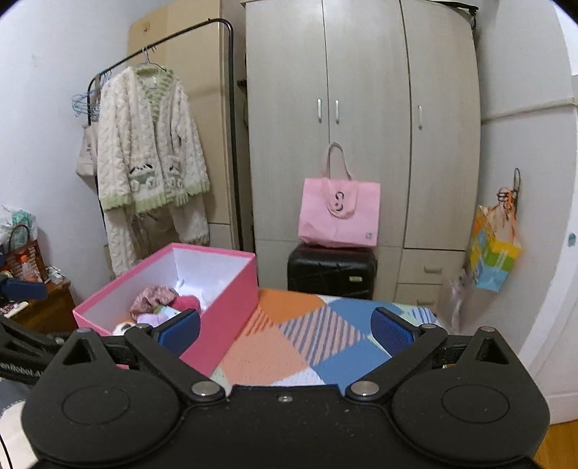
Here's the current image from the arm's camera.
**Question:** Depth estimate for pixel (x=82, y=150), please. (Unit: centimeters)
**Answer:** 111.2 centimeters.

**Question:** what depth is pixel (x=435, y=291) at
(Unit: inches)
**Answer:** Pixel (x=435, y=291) sits about 47.1 inches away.

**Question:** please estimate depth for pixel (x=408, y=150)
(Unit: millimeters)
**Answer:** Pixel (x=408, y=150) sits about 978 millimeters away.

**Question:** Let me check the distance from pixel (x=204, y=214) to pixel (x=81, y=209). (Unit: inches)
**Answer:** Around 30.1 inches.

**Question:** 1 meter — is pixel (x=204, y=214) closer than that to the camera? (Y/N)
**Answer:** N

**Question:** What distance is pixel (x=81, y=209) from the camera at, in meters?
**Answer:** The camera is 1.221 meters from pixel (x=81, y=209).

